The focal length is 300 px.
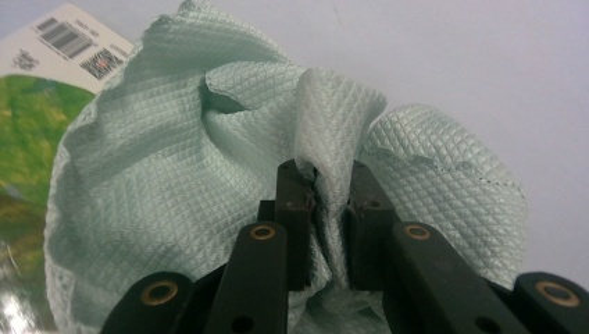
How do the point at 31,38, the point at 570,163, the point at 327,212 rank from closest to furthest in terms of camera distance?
the point at 327,212
the point at 570,163
the point at 31,38

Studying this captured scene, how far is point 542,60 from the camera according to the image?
0.556 ft

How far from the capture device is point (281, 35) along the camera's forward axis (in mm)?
172

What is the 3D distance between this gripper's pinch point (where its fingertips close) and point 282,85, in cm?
3.9

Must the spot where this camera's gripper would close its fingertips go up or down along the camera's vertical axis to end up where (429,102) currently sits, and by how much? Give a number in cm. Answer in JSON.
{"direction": "up", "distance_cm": 3.9}

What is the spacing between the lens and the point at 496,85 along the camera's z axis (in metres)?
0.160

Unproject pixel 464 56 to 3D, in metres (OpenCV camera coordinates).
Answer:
(0.096, -0.062, 0.169)

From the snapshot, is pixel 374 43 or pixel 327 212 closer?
pixel 327 212

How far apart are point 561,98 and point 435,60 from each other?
0.218 feet

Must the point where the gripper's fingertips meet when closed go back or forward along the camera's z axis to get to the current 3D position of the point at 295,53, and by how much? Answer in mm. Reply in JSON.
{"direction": "forward", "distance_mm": 53}

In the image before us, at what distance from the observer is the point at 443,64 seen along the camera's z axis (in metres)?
0.165

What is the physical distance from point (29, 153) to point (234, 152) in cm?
8.2

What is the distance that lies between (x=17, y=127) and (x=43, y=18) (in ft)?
0.298

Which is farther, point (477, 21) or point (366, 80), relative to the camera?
point (477, 21)

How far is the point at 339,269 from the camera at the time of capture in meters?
0.080

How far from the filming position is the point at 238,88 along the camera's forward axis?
0.115 metres

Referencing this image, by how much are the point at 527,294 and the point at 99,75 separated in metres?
0.188

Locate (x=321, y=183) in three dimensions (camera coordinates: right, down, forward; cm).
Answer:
(0.7, 0.4, 8.1)

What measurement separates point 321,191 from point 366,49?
4.65 inches

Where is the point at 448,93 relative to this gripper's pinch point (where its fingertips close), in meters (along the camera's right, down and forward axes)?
(0.071, -0.044, 0.043)

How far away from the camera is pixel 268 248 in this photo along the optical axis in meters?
0.065

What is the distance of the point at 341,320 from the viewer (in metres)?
0.085

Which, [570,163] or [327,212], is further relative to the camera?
[570,163]

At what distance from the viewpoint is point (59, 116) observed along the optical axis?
5.00 inches

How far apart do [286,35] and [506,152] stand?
0.128 metres

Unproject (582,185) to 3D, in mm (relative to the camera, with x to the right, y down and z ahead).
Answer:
(128, 8, 133)

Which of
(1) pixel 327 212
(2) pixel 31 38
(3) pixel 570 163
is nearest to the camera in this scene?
(1) pixel 327 212
